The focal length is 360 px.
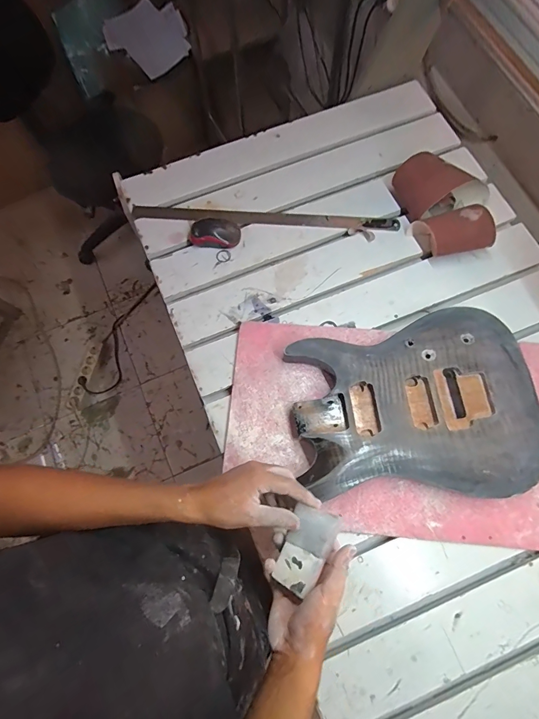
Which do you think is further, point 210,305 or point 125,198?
point 125,198

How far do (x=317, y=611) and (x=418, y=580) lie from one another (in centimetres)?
24.6

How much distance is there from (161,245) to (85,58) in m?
1.393

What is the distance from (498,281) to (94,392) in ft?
4.520

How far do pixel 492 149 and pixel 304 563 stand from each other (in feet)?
3.328

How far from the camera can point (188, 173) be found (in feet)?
2.574

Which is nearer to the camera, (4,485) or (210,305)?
(4,485)

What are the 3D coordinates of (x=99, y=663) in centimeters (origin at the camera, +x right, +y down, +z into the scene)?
(-11.6, 20.8, 23.1)

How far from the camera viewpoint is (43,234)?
63.34 inches

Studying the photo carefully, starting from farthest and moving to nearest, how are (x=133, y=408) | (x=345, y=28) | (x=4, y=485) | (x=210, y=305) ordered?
(x=133, y=408), (x=345, y=28), (x=210, y=305), (x=4, y=485)

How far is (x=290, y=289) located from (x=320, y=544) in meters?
0.443

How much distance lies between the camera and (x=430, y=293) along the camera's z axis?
679 millimetres

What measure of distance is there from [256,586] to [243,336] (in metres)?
0.419

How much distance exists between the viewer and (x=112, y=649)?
0.808ft

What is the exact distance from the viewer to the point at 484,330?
59.6 centimetres

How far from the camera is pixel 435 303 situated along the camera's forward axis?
2.212ft

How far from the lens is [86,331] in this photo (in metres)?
1.558

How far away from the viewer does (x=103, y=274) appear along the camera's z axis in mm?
1662

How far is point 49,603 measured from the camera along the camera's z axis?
252 millimetres

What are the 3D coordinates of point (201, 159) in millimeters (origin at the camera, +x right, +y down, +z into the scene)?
(-142, -414, 801)

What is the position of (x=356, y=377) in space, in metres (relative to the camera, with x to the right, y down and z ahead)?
(0.136, 0.031, 0.568)

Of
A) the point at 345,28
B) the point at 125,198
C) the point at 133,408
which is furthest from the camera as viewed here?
the point at 133,408

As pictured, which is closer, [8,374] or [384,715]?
[384,715]
